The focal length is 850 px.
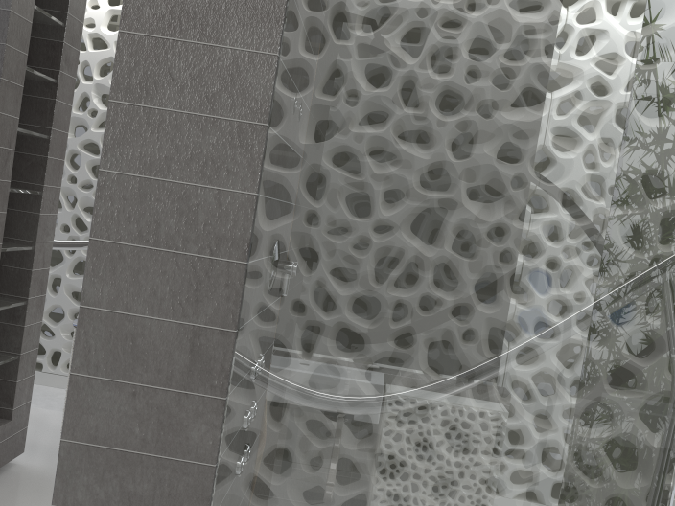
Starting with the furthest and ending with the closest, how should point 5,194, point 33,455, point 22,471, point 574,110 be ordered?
1. point 33,455
2. point 22,471
3. point 5,194
4. point 574,110

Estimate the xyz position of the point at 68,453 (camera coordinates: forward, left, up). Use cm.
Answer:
(166, 53, -39)

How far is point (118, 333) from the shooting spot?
164 cm

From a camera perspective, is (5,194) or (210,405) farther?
(5,194)

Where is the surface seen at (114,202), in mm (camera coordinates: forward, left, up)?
(1637, 429, 97)

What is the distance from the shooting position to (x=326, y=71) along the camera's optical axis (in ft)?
5.29

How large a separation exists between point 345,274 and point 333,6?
0.51 metres

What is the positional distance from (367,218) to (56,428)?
3.81 meters

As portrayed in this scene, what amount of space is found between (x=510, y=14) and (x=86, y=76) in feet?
21.3

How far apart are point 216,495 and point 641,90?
1.12 m

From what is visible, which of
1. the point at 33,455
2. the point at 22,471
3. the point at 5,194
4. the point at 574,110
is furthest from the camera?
the point at 33,455

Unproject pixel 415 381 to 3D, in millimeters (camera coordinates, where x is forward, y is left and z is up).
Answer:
(1626, -150, -247)

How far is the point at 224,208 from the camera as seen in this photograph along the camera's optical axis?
1.63m

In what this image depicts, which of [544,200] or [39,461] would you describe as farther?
[39,461]

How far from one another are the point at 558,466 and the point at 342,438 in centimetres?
42

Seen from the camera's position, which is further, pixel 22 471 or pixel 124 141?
pixel 22 471

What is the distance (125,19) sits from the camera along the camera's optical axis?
5.33 feet

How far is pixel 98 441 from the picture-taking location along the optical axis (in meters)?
1.65

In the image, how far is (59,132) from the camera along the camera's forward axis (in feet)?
13.3

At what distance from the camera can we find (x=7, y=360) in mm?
3856

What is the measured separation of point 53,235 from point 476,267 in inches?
119

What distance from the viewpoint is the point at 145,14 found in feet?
5.33

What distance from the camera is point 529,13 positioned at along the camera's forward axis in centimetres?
159
